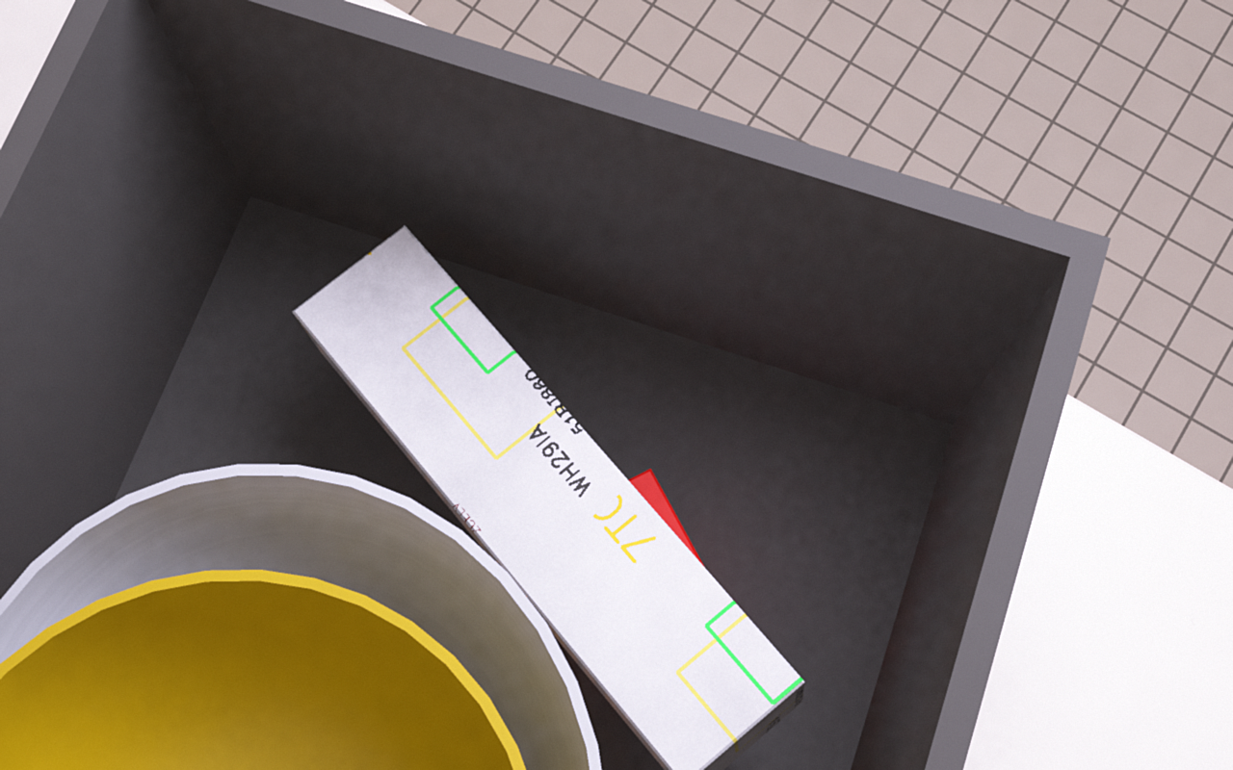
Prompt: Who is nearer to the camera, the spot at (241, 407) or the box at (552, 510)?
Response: the box at (552, 510)

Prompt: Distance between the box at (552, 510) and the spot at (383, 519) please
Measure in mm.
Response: about 75 mm

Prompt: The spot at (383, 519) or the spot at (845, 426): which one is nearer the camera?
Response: the spot at (383, 519)

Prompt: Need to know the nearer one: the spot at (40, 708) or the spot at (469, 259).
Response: the spot at (40, 708)

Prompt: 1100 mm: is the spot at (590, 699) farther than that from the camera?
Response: no

